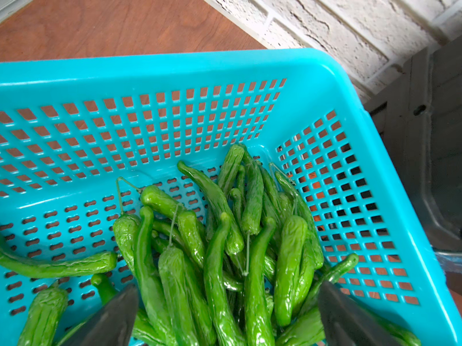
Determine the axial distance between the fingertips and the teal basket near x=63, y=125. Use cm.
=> 7.1 cm
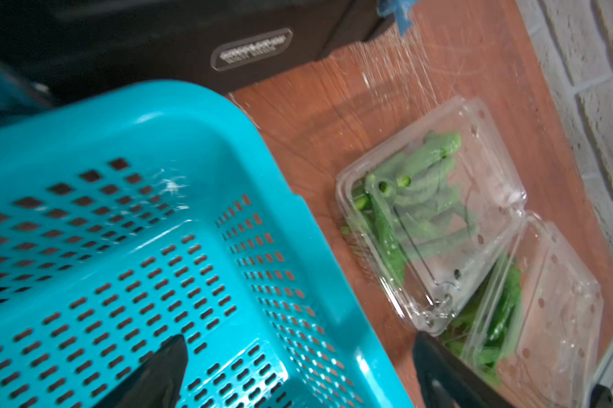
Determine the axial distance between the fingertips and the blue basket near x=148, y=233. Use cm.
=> 7.6 cm
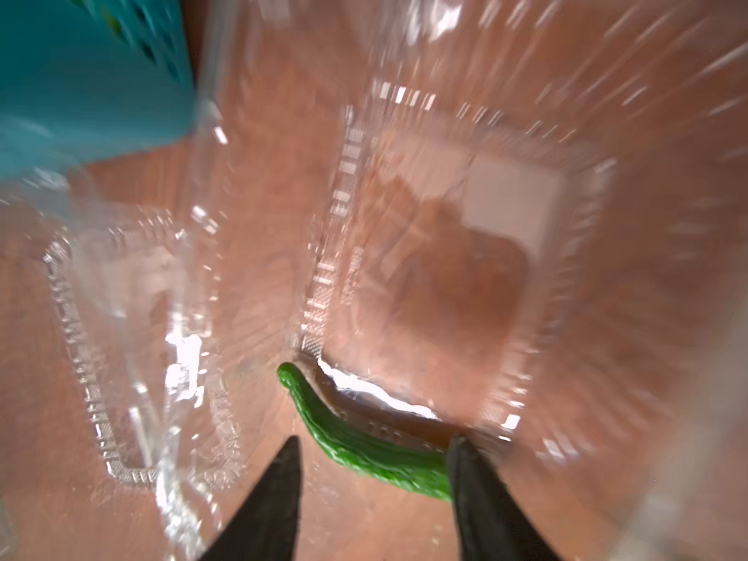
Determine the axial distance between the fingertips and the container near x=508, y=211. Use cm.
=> 5.5 cm
